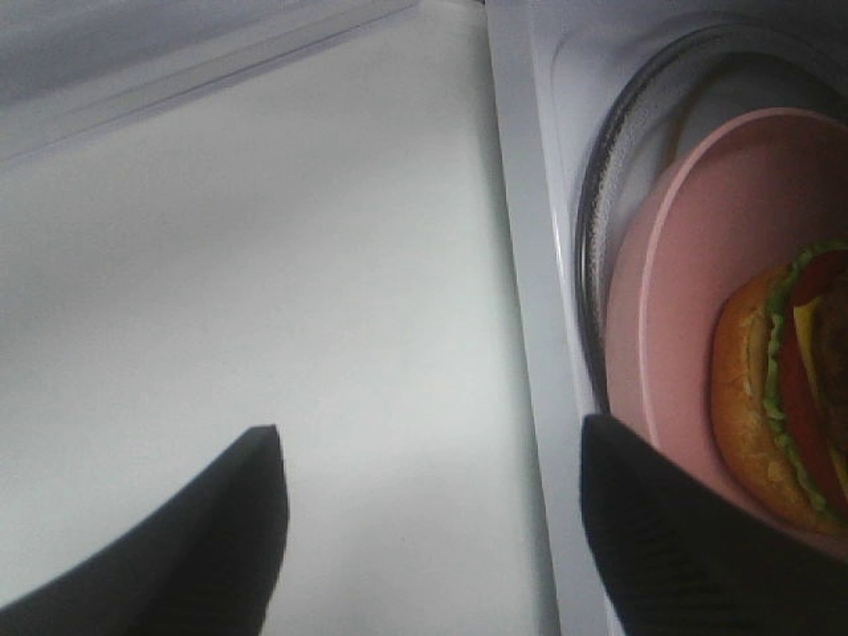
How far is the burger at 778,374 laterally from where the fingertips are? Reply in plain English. Should be 5.3 inches to the right.
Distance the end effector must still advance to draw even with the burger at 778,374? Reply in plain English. Approx. 4.7 inches.
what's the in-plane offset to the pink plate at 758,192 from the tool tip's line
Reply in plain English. 6.1 inches to the right and 0.3 inches up, roughly.
